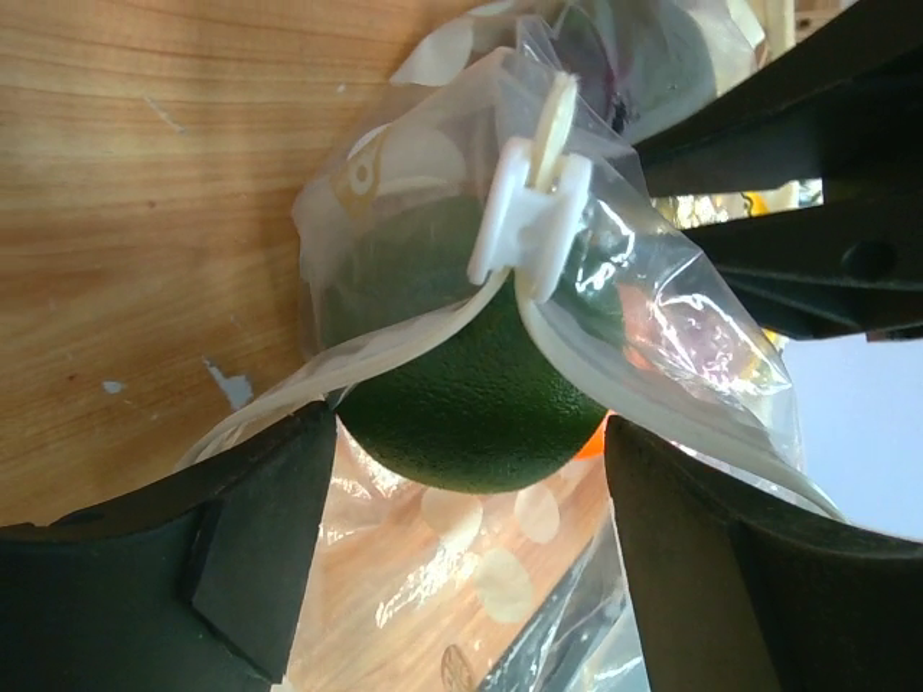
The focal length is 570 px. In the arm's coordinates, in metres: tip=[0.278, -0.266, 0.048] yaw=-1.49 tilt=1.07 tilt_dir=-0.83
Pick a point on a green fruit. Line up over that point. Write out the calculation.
Green fruit: pixel (479, 417)
Where the gripper would land: (467, 421)
Error right in the image ≈ -0.019 m (measured parallel to the ground, though from here the point appears right of the landing spot)
Error up in the image ≈ 0.013 m
Image right, in the arm's axes = (cos(yaw), sin(yaw)) = (cos(-1.49), sin(-1.49)) = (0.081, -0.997)
Image up, in the arm's axes = (-sin(yaw), cos(yaw)) = (0.997, 0.081)
Move = error right × image right + error up × image up = -0.019 × (0.081, -0.997) + 0.013 × (0.997, 0.081) = (0.011, 0.020) m
Target = tip + move = (0.278, -0.266) + (0.011, 0.020) = (0.289, -0.246) m
Length of the move = √(0.011² + 0.020²) = 0.023 m
Lined up before the move (within 0.02 m)? 0.023 ≥ 0.02, so no
